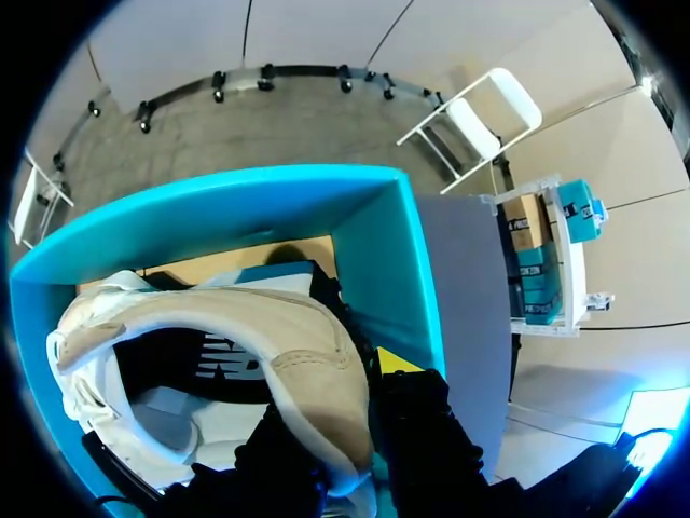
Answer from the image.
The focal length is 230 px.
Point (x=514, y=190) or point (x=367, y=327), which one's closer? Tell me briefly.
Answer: point (x=367, y=327)
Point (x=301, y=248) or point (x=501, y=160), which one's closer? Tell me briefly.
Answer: point (x=301, y=248)
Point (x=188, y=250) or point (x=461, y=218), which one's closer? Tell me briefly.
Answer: point (x=188, y=250)
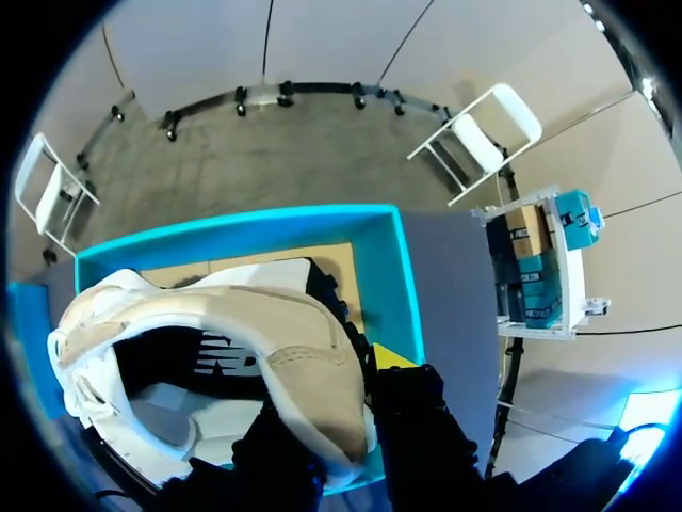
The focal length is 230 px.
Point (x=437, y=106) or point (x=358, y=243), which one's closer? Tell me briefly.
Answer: point (x=358, y=243)
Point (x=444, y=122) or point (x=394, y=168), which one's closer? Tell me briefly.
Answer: point (x=394, y=168)
